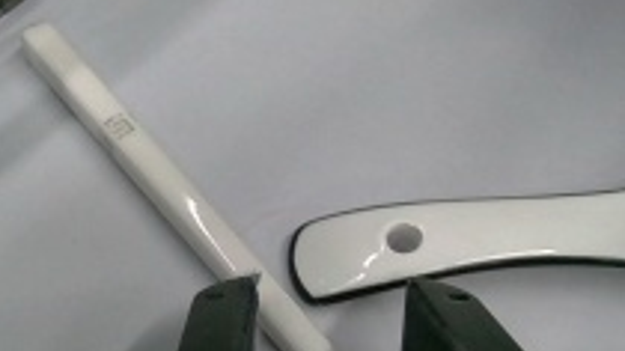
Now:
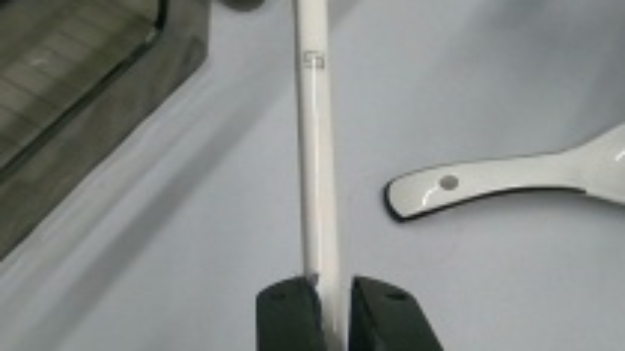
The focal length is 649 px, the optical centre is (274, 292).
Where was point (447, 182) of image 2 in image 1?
[404, 239]
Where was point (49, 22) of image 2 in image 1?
out of view
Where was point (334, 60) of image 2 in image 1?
[248, 7]
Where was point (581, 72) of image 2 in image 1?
out of view
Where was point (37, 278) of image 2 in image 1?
out of view
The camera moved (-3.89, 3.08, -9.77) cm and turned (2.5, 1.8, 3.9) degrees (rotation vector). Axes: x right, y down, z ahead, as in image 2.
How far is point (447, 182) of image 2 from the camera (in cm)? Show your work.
In image 1: (404, 239)
Lens distortion: small
Without the rotation = (404, 239) rotated by (-2.5, -1.8, -3.9) degrees = (380, 260)
Parallax in y = 260 - 182 = 78 px
Pixels from centre = 260 - 292 = -32 px
Depth = (focal length * move down - pixels from centre * move ahead) / parallax = (649 * 3.08 - (-32) * (-9.77)) / 78 = (1998.92 - 312.64) / 78 = 1686.28 / 78 = 21.6 cm
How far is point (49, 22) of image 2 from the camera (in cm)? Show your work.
In image 1: out of view, so can't triangulate
Depth ~ 15.3 cm
